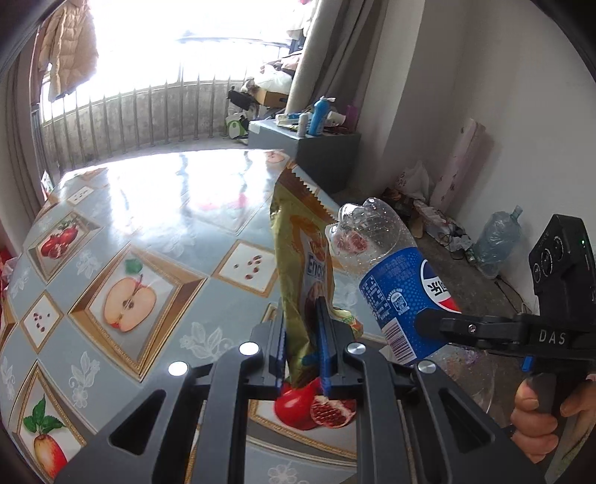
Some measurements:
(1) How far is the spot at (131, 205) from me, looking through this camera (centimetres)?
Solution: Around 30.5 cm.
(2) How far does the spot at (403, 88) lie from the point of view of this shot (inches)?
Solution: 36.1 in from the camera.
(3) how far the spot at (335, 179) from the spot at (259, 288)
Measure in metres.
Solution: Close to 1.181 m.
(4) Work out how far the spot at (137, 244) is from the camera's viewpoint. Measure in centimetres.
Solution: Roughly 25.2 cm from the viewpoint.
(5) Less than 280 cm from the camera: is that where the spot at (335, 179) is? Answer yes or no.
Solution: yes
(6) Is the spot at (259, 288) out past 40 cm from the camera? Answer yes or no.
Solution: no
